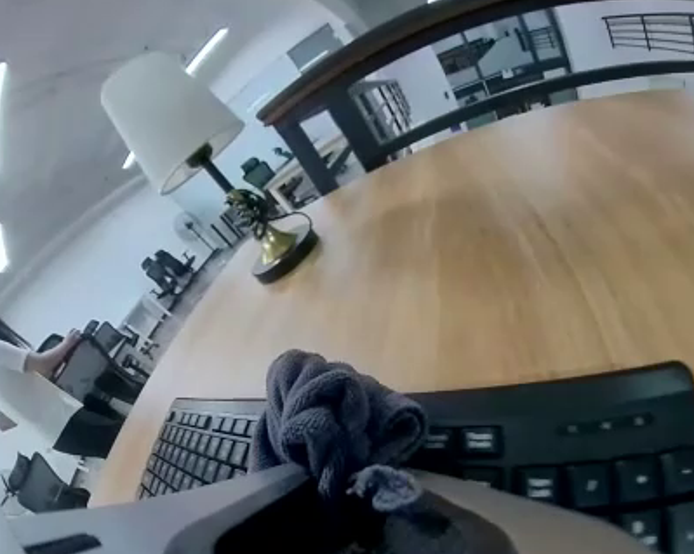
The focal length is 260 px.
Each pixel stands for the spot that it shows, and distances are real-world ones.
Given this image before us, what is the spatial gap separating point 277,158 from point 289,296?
5.17 meters

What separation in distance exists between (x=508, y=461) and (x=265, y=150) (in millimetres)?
5511

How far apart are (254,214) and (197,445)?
325 millimetres

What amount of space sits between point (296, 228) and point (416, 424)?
42.2 cm

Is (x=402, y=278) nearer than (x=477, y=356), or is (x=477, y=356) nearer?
(x=477, y=356)

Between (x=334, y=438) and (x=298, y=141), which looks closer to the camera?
(x=334, y=438)

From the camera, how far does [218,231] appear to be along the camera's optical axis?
18.227 ft

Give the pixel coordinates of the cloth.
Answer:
[331,415]

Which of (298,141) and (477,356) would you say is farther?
(298,141)

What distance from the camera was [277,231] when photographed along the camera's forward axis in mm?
421

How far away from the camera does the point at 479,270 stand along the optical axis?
190 millimetres

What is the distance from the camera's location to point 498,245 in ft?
0.65

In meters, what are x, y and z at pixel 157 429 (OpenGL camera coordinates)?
(-0.277, -0.205, -0.287)

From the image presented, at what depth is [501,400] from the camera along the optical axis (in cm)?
9.5

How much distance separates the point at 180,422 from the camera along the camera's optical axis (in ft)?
0.73

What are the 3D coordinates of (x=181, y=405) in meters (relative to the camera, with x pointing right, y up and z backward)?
(-0.192, -0.139, -0.248)

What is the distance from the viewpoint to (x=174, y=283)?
16.342 ft

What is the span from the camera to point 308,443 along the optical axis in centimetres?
7.0

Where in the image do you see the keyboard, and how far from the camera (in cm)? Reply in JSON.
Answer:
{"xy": [580, 441], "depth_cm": 6.5}
